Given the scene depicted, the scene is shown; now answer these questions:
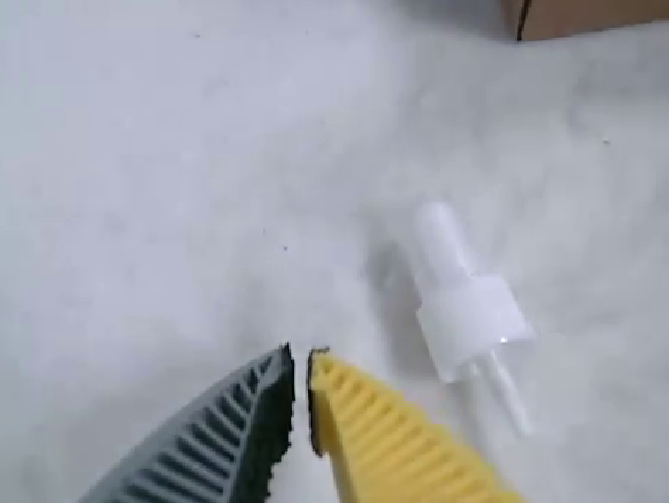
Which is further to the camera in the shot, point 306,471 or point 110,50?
point 110,50

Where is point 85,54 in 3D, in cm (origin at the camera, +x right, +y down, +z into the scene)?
(-7.9, -6.2, 20.3)

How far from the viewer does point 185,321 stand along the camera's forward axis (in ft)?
0.542

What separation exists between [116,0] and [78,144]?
0.055m

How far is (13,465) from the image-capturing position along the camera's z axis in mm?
154

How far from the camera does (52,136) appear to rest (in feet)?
0.627

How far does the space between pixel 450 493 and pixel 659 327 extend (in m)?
0.096

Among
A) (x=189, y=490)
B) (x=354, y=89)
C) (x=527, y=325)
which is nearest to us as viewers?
(x=189, y=490)

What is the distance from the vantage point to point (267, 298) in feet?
0.545

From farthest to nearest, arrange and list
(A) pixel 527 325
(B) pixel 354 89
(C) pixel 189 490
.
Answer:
(B) pixel 354 89, (A) pixel 527 325, (C) pixel 189 490

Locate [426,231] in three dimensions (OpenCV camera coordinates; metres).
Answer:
(0.025, -0.005, 0.169)

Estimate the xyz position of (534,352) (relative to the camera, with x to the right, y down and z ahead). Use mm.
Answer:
(49, 25, 155)

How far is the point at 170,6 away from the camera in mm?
208

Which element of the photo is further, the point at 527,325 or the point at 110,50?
the point at 110,50

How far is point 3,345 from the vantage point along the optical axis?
16.6 centimetres

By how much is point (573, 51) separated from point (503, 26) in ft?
0.073

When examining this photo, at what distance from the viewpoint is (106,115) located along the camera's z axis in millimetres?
193

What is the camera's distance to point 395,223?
17.2 centimetres

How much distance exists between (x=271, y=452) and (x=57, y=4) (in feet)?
0.578

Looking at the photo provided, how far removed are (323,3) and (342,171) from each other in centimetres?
6.2

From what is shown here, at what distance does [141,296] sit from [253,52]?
8.3 centimetres

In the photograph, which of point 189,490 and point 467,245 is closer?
point 189,490

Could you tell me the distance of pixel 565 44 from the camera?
19.1 centimetres
